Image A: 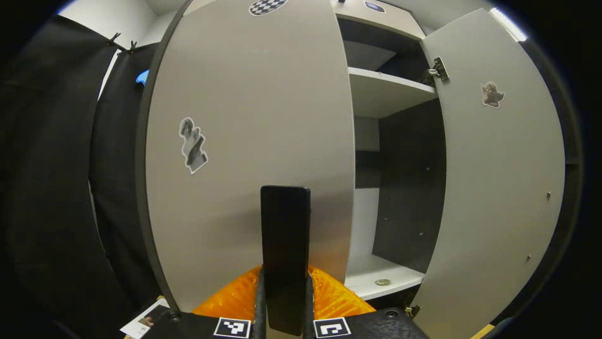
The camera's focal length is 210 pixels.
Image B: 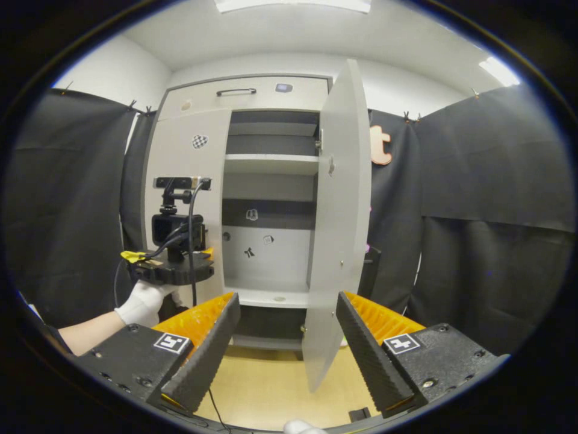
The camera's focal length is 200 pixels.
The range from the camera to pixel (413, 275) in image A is three hundred twenty-four millimetres.
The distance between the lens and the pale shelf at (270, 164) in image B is four hundred eighty-nine millimetres.
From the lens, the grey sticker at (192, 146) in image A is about two hundred six millimetres away.
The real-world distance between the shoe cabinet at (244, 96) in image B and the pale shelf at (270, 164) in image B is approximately two hundred thirty-nine millimetres.
